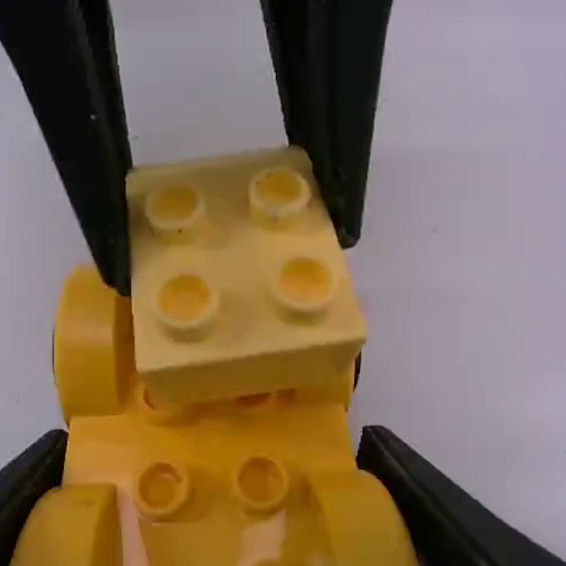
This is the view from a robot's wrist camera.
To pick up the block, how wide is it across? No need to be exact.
about 3 cm
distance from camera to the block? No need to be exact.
about 7 cm
